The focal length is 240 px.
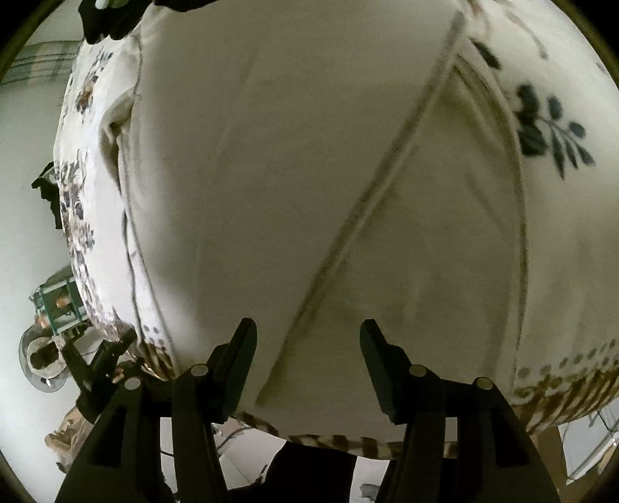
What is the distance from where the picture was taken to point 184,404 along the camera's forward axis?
5.7 centimetres

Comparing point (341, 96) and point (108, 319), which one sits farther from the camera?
point (108, 319)

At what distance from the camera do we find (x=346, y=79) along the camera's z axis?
0.073 metres

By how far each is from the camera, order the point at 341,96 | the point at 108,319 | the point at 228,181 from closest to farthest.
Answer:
the point at 341,96 < the point at 228,181 < the point at 108,319

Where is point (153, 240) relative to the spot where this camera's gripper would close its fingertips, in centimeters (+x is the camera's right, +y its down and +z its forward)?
(-10.8, -5.2, 1.3)

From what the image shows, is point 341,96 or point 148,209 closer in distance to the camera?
point 341,96

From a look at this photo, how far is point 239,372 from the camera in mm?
86

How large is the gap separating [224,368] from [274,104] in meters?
0.109

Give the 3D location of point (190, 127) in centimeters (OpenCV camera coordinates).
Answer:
(-6.3, -7.4, 10.4)

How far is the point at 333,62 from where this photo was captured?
71 millimetres

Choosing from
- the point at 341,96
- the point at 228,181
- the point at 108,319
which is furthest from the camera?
the point at 108,319

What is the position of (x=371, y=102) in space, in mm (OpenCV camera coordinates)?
(25, -62, 74)

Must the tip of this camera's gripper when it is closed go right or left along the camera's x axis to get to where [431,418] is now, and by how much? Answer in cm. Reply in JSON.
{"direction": "right", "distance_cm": 3.5}

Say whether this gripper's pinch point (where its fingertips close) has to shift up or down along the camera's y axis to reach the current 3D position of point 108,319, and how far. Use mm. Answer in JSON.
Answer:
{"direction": "down", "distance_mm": 43}

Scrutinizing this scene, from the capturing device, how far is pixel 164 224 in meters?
0.133

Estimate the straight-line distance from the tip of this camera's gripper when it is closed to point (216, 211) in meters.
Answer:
0.081

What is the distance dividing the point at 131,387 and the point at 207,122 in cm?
12.3

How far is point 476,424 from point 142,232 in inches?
8.40

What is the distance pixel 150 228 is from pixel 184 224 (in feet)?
0.131

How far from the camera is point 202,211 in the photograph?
0.388ft

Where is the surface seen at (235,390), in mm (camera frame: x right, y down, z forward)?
(-27, 49, 79)

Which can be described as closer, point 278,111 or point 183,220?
point 278,111

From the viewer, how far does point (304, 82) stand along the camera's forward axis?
0.258 feet

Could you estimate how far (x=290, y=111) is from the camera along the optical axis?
0.086m

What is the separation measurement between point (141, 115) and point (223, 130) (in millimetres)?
86

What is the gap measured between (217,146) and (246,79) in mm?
36

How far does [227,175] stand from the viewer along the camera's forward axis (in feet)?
0.350
